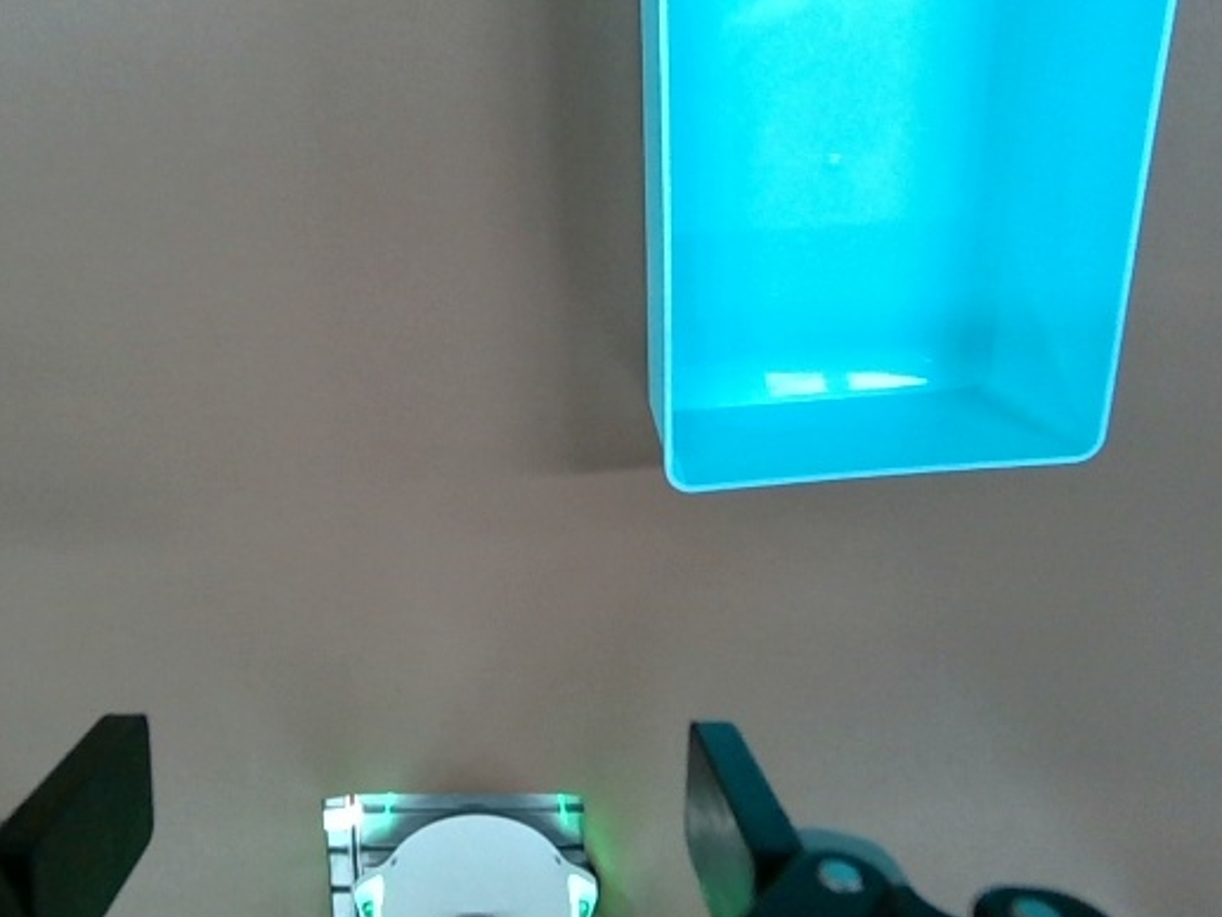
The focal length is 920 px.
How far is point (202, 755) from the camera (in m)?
0.670
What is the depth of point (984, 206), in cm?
55.1
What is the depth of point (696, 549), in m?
0.622
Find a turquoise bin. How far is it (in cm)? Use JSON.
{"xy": [911, 29], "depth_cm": 51.9}
